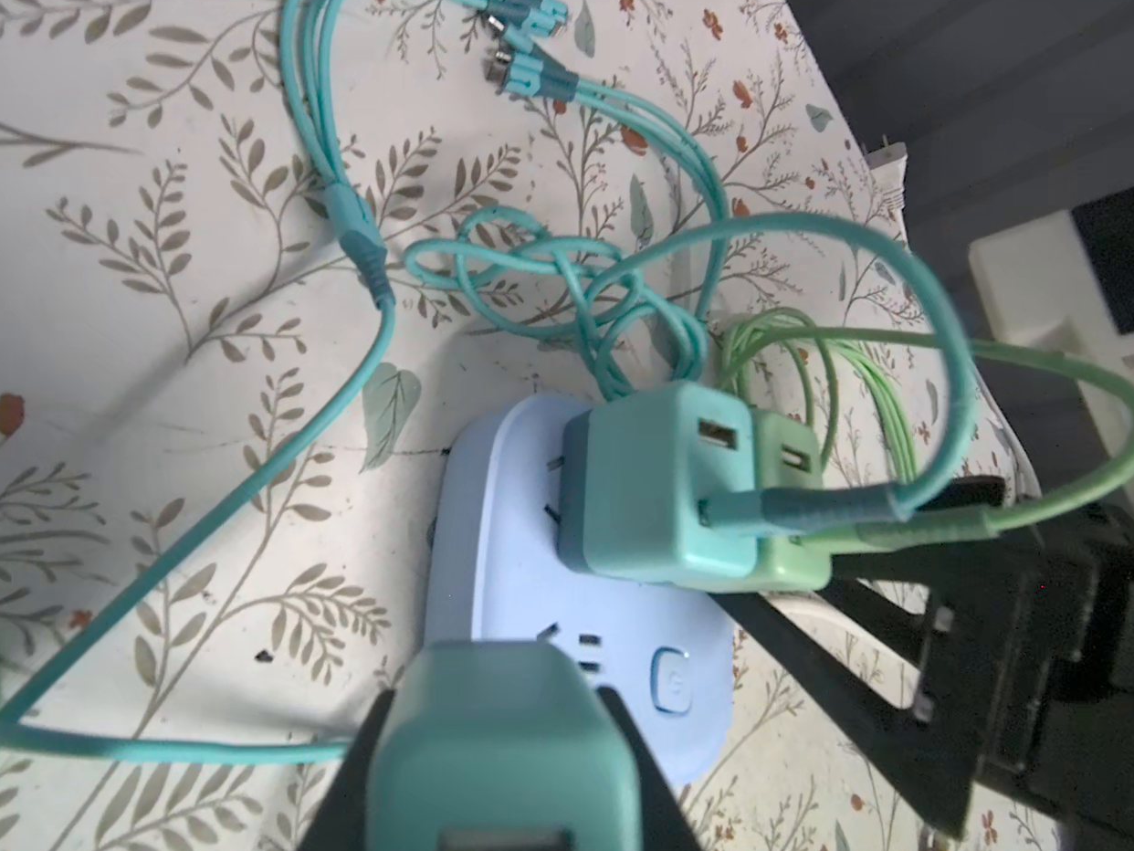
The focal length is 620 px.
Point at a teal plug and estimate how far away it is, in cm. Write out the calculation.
Location: (459, 791)
Endpoints: (367, 782), (638, 782)
Size in the image = 638 − 367 = 271 px
Physical size ≈ 3.0 cm
Distance from the camera = focal length × physical size / size in the image = 620 × 3.0 / 271 = 6.9 cm
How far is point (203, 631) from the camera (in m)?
0.145
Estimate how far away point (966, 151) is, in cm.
43.9
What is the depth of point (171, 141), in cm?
16.8
